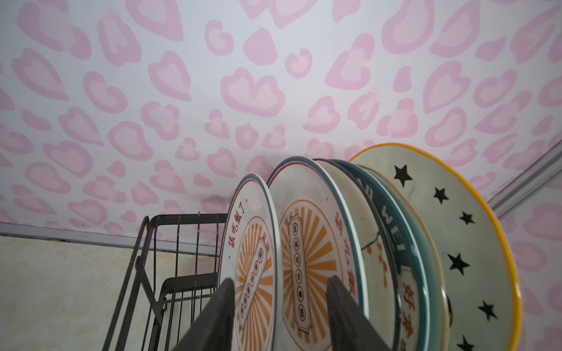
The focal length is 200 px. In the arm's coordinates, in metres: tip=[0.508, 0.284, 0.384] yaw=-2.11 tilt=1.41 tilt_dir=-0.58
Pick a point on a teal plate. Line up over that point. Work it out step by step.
Teal plate: at (421, 243)
Going straight down, the gripper lands at: (269, 306)
Offset right in the image ~ 0.093 m
Offset up in the image ~ 0.030 m
Image right, in the arm's axes = (cos(yaw), sin(yaw)) = (cos(-2.11), sin(-2.11)) = (-0.513, -0.858)
Image up, in the arm's axes = (-sin(yaw), cos(yaw)) = (0.858, -0.513)
Move = offset right * image right + offset up * image up = 0.093 * (-0.513, -0.858) + 0.030 * (0.858, -0.513) = (-0.022, -0.095) m
Target = tip + move = (0.508, 0.284) + (-0.022, -0.095) = (0.486, 0.189) m
Distance to move = sqrt((-0.022)**2 + (-0.095)**2) = 0.098 m
Lined up before moving (within 0.02 m)? 0.098 >= 0.02, so no
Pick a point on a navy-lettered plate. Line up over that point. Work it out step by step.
Navy-lettered plate: at (392, 224)
Going straight down, the gripper lands at: (269, 306)
Offset right in the image ~ 0.081 m
Offset up in the image ~ 0.045 m
Image right, in the arm's axes = (cos(yaw), sin(yaw)) = (cos(-2.11), sin(-2.11)) = (-0.513, -0.858)
Image up, in the arm's axes = (-sin(yaw), cos(yaw)) = (0.858, -0.513)
Move = offset right * image right + offset up * image up = 0.081 * (-0.513, -0.858) + 0.045 * (0.858, -0.513) = (-0.003, -0.093) m
Target = tip + move = (0.508, 0.284) + (-0.003, -0.093) = (0.505, 0.191) m
Distance to move = sqrt((-0.003)**2 + (-0.093)**2) = 0.093 m
Lined up before moving (within 0.02 m)? 0.093 >= 0.02, so no
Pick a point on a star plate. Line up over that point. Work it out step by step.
Star plate: at (456, 227)
Going straight down, the gripper lands at: (269, 306)
Offset right in the image ~ 0.146 m
Offset up in the image ~ 0.056 m
Image right, in the arm's axes = (cos(yaw), sin(yaw)) = (cos(-2.11), sin(-2.11)) = (-0.513, -0.858)
Image up, in the arm's axes = (-sin(yaw), cos(yaw)) = (0.858, -0.513)
Move = offset right * image right + offset up * image up = 0.146 * (-0.513, -0.858) + 0.056 * (0.858, -0.513) = (-0.027, -0.154) m
Target = tip + move = (0.508, 0.284) + (-0.027, -0.154) = (0.481, 0.130) m
Distance to move = sqrt((-0.027)**2 + (-0.154)**2) = 0.156 m
Lined up before moving (within 0.02 m)? 0.156 >= 0.02, so no
